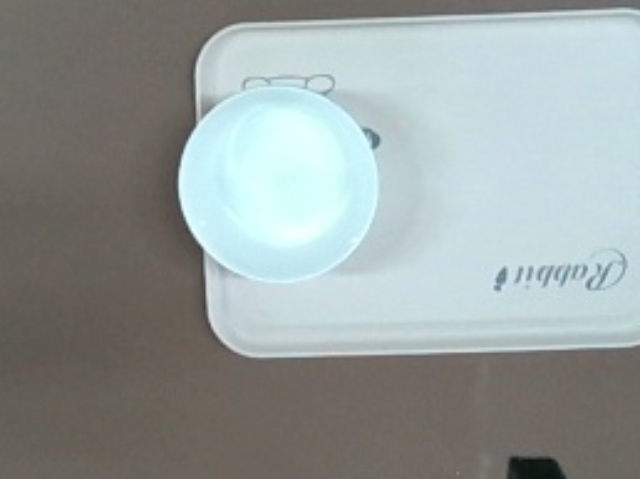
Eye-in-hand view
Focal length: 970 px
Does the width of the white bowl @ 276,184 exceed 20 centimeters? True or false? False
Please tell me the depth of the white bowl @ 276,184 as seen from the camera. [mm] 612
